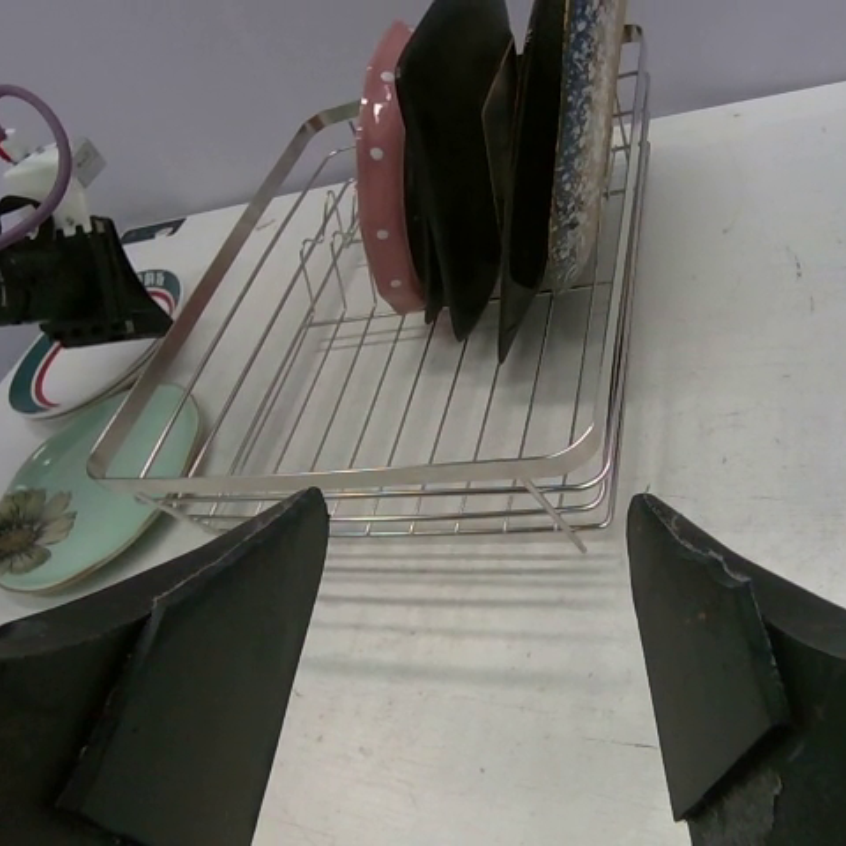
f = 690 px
### Is the rack at (x=321, y=388) less than 70 cm from where the fingers end? Reply YES or NO.
YES

### Is the pink plate at (x=381, y=141) positioned less than 57 cm from the arm's fingertips? Reply YES or NO.
YES

